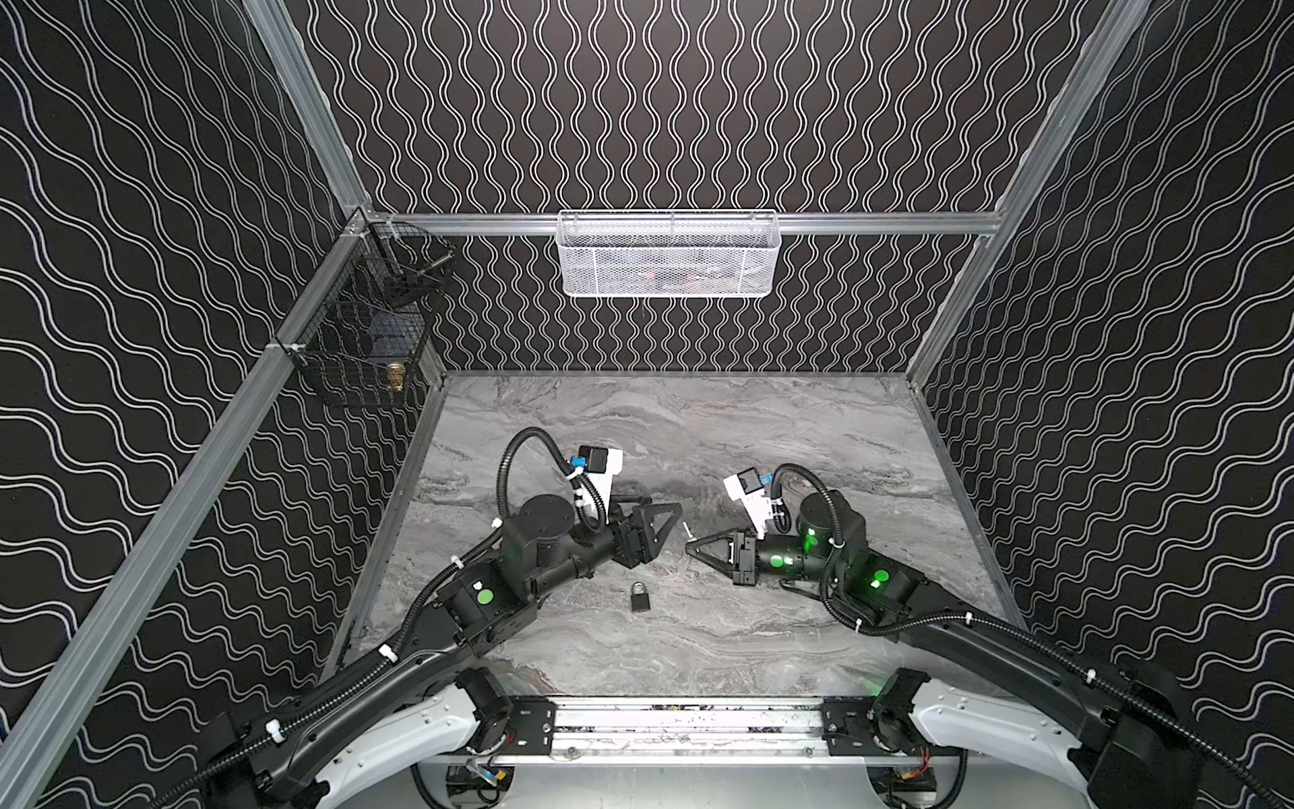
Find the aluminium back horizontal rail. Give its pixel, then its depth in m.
(980, 221), 0.954 m
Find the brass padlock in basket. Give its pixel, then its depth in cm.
(394, 369), 82.6 cm
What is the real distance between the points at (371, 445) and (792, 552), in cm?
81.5
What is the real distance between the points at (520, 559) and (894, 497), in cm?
80.7
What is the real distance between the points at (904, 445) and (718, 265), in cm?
56.4
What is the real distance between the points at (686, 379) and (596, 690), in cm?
70.3
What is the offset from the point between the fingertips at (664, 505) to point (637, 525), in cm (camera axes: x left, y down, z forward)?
3.4, 1.2, -7.6
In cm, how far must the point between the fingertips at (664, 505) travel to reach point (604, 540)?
11.3
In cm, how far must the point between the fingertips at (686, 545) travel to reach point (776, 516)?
13.0
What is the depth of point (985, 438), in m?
1.00
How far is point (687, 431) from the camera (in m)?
1.12
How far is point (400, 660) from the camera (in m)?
0.47
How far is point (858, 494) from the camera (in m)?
1.02
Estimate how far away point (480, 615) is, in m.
0.50
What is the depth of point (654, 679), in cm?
80.6
